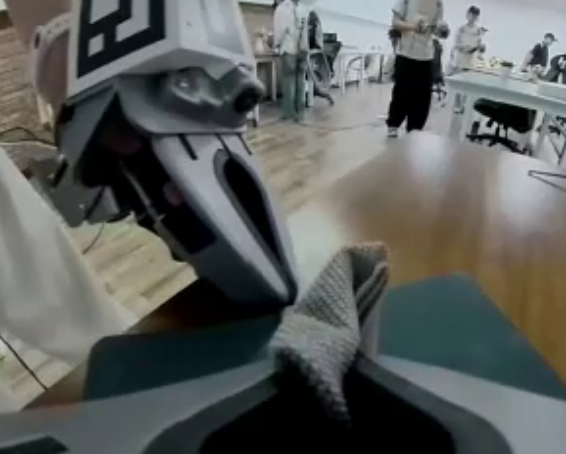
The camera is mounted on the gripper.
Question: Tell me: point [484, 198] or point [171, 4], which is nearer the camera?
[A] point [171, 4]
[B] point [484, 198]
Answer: A

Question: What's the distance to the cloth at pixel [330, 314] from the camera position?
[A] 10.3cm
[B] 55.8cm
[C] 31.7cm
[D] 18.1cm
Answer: A

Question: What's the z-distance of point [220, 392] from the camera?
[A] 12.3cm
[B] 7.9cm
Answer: B

